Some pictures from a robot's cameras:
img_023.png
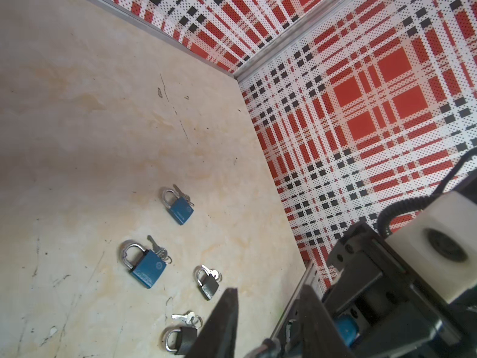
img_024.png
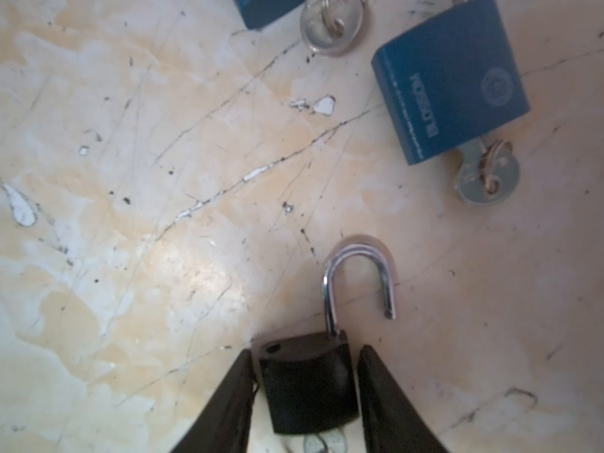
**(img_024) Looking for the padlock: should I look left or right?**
Right

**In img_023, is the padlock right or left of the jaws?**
Left

